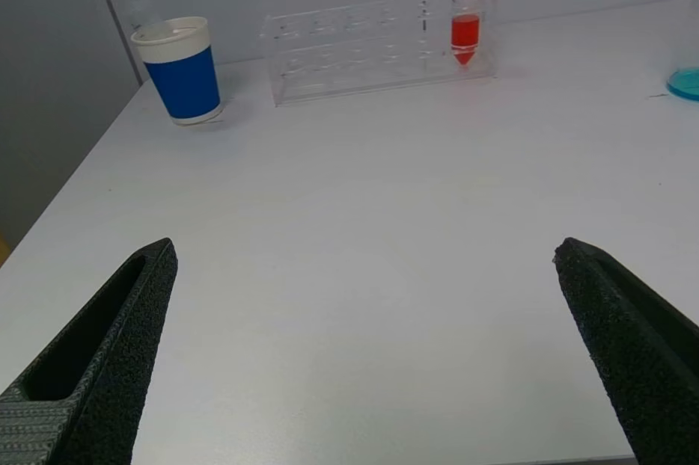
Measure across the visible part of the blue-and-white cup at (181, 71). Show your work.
Real size ≈ 6.4 cm
Endpoints: (151, 77), (213, 66)
Apparent size = √((213 − 151)² + (77 − 66)²) = 63 px
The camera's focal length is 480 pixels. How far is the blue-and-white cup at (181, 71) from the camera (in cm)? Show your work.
Distance = focal length × real size / apparent size = 480 × 6.4 / 63 = 48.8 cm
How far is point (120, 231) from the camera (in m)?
0.388
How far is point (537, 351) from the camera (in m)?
0.248
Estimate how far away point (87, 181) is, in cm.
46.4
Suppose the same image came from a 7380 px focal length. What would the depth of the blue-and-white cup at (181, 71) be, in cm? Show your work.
Distance = focal length × real size / apparent size = 7380 × 6.4 / 63 = 749.7 cm
